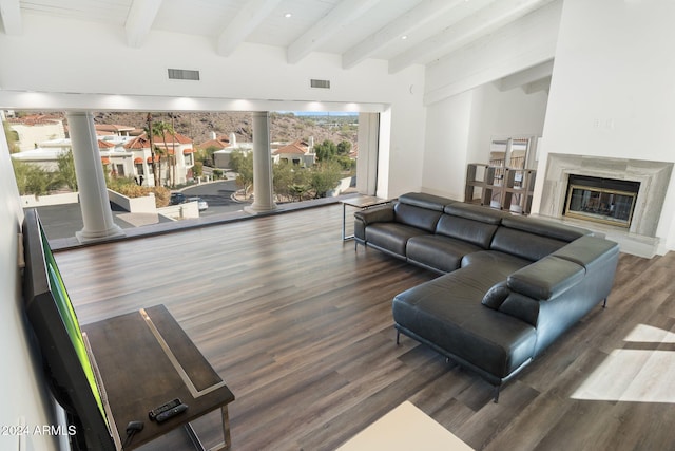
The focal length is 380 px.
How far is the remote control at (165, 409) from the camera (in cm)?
190.2
